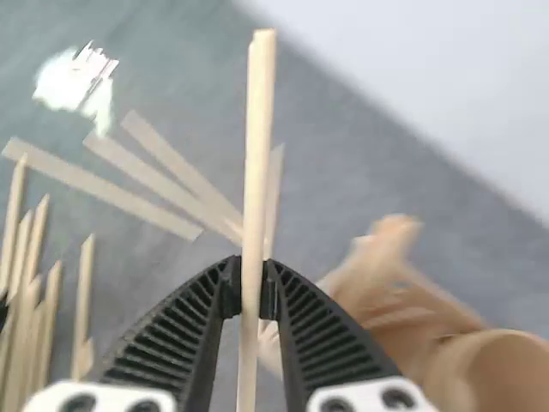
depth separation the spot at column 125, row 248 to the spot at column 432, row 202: 9.2 cm.
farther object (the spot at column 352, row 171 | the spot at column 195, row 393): The spot at column 352, row 171.
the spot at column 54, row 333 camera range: 31.3 cm.
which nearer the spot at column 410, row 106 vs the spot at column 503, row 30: The spot at column 503, row 30.
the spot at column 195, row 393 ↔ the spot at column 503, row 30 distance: 40.9 cm.
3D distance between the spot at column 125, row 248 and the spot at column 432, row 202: 32.6 cm.
